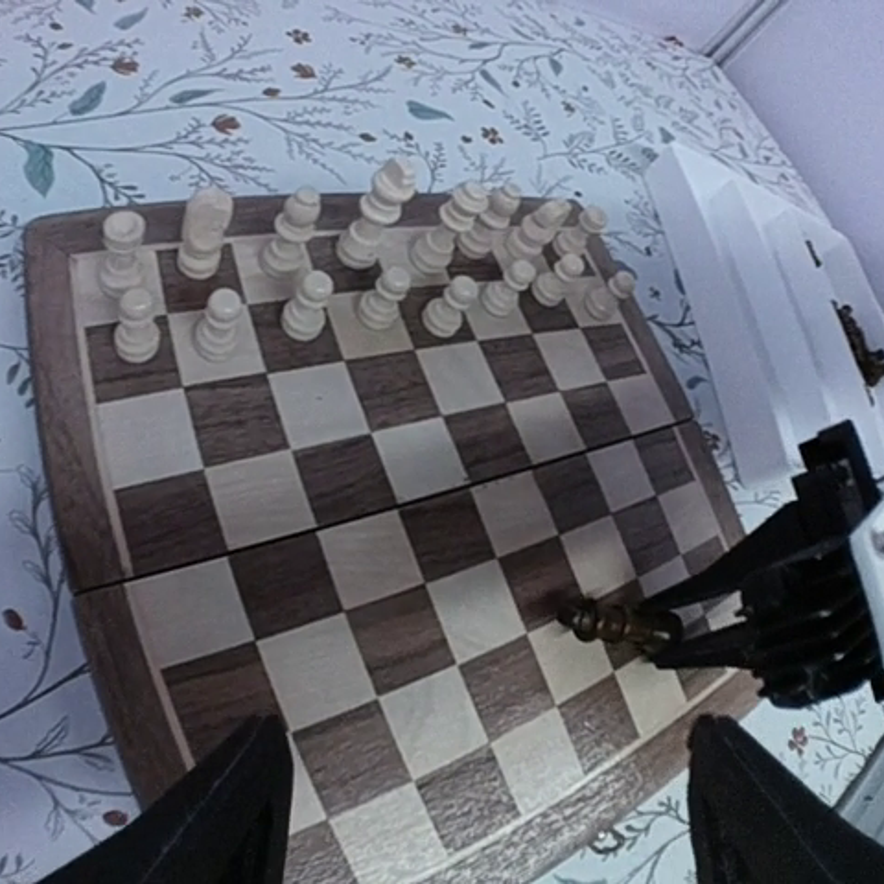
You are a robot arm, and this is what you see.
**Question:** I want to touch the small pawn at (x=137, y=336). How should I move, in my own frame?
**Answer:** Left 0.12 m; up 0.04 m; forward 0.12 m.

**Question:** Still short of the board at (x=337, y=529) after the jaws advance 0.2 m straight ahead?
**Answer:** No.

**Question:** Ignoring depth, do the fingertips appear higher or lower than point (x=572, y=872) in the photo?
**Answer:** Higher.

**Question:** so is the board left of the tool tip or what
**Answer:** Yes.

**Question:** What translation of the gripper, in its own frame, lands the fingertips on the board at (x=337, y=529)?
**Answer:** Left 0.05 m; down 0.03 m; forward 0.11 m.

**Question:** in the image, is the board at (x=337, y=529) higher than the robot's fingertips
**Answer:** Yes.

